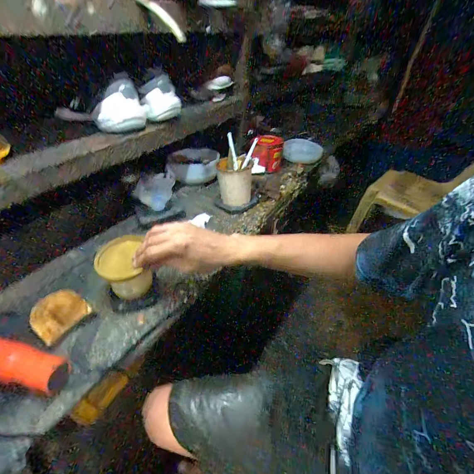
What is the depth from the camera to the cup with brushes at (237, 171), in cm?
66.3
